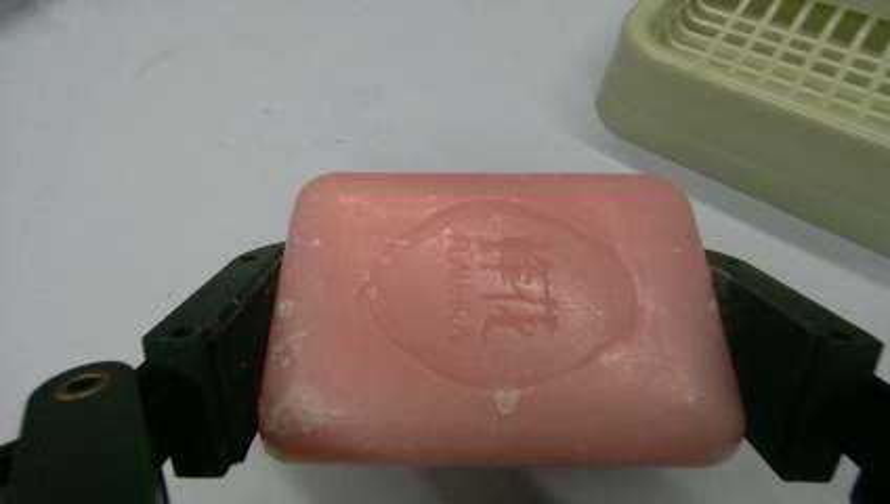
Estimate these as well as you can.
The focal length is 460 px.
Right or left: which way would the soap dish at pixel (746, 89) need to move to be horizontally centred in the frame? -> Left
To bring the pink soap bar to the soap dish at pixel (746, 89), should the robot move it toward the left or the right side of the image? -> Right
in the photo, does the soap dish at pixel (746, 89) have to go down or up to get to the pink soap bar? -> Down
